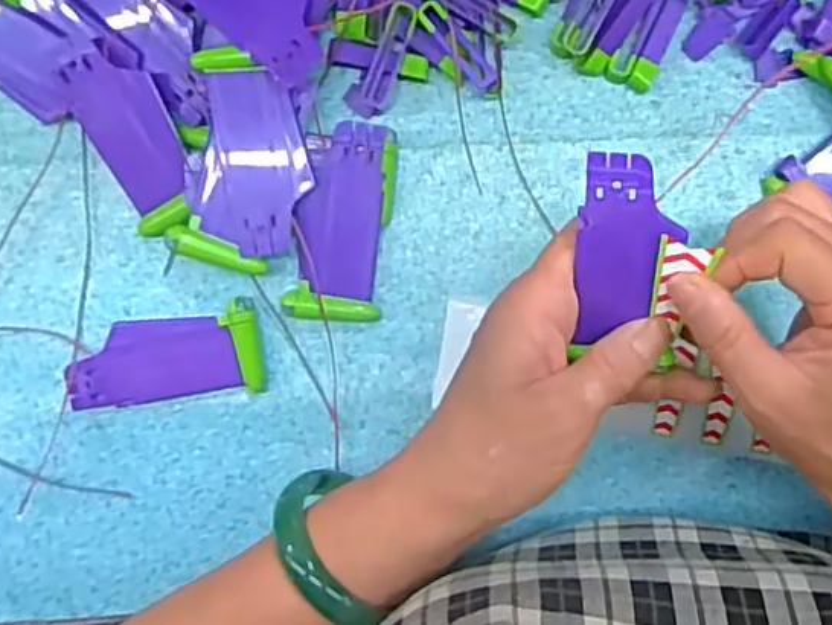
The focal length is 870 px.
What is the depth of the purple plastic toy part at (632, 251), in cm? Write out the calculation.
Edges: (592, 151), (573, 359)
Physical span ~ 7.4 cm
Span in the image = sqrt((592 - 573)**2 + (359 - 151)**2) = 209 px
Distance = focal length * physical span / span in the image = 870 * 7.4 / 209 = 30.8 cm
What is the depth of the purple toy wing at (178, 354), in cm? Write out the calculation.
Edges: (64, 373), (263, 353)
Physical span ~ 9.2 cm
Span in the image = sqrt((263 - 64)**2 + (373 - 353)**2) = 200 px
Distance = focal length * physical span / span in the image = 870 * 9.2 / 200 = 40.0 cm
